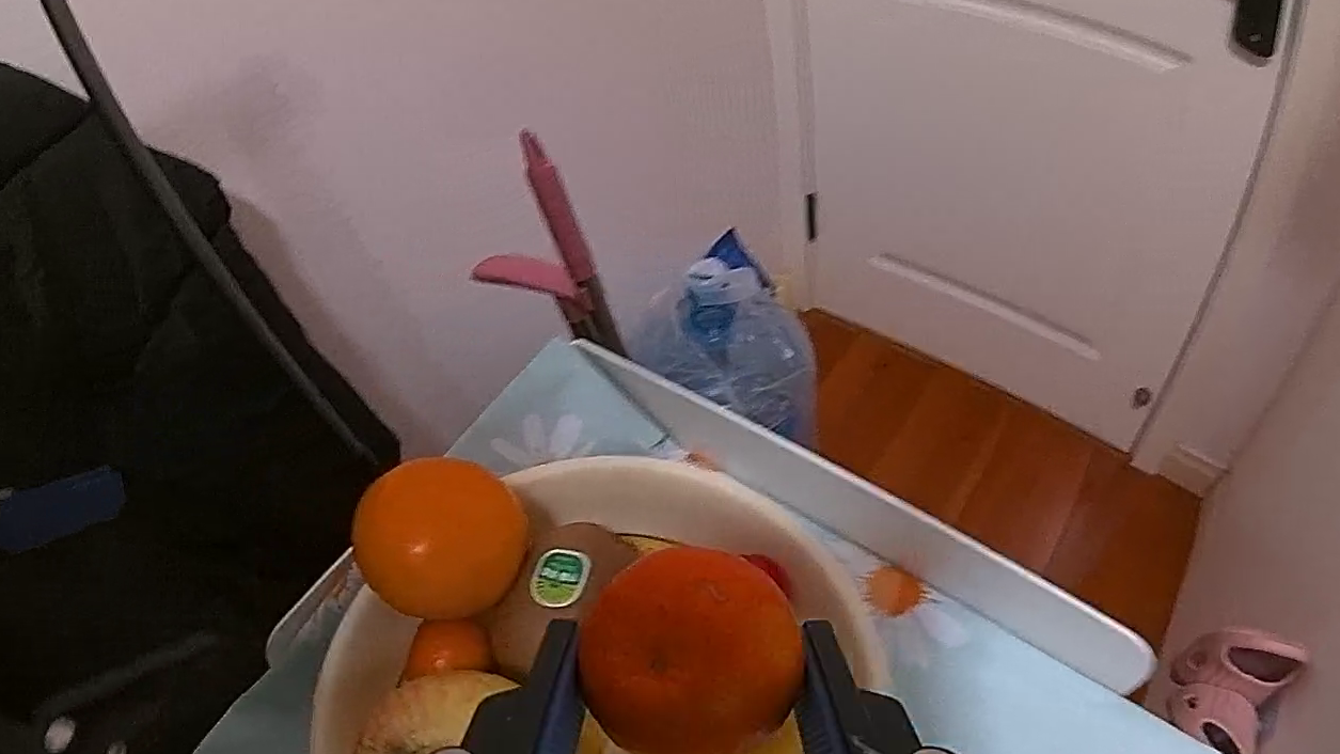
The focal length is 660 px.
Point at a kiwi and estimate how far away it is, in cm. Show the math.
Pixel: (566, 568)
Opposite edges: (493, 649), (604, 528)
Size in pixels = sqrt((604 - 493)^2 + (649 - 528)^2) = 164 px
Actual size: about 5.7 cm
Distance from the camera = focal length * actual size / size in pixels = 660 * 5.7 / 164 = 22.9 cm
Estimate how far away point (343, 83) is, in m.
0.496
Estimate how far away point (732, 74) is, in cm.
92.9
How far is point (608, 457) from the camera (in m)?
0.252
